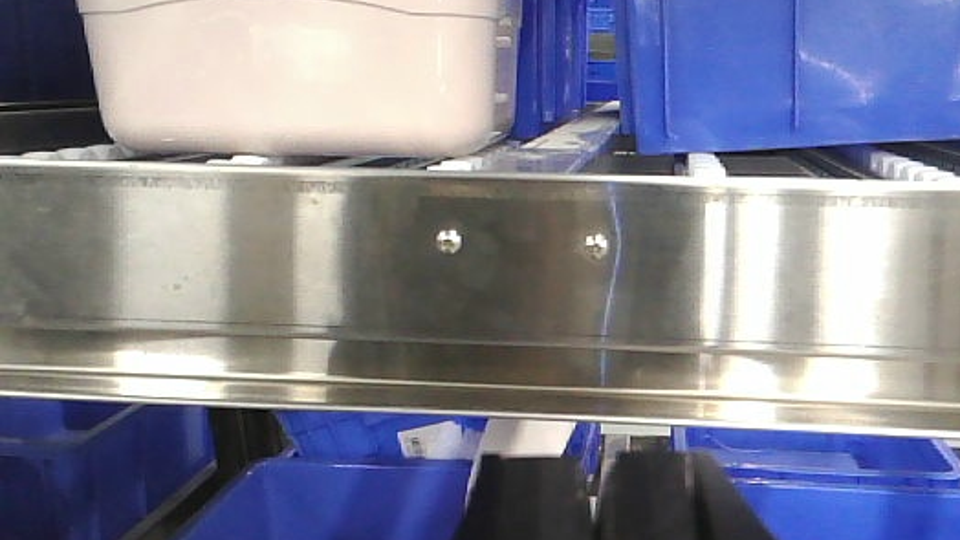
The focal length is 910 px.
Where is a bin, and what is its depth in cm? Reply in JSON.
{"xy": [303, 33], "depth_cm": 59.2}
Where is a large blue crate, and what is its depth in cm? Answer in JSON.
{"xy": [898, 24], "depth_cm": 67.0}
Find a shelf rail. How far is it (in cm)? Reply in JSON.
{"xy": [587, 280], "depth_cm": 35.4}
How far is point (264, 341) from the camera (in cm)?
37.4
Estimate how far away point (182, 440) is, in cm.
114.3
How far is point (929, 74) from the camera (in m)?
0.679
